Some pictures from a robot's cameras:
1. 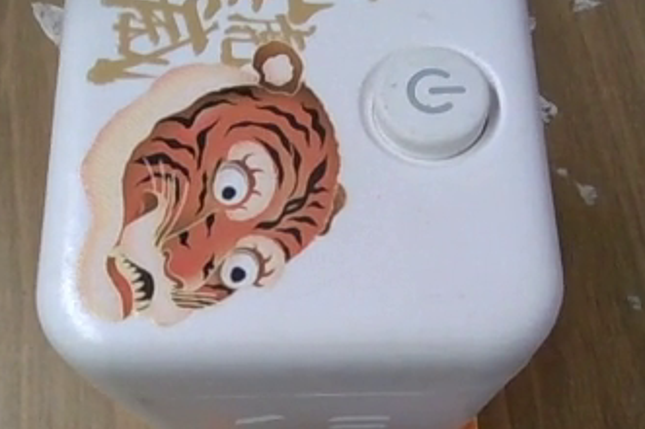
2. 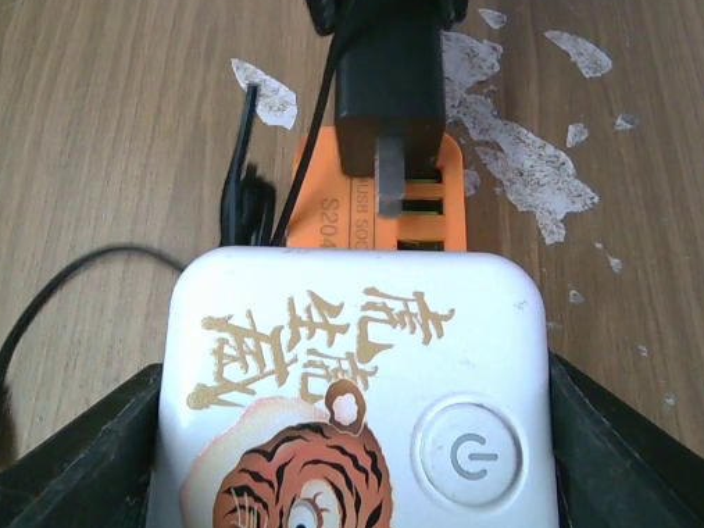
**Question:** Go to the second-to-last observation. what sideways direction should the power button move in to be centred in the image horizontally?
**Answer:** Left.

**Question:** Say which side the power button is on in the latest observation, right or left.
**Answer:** Right.

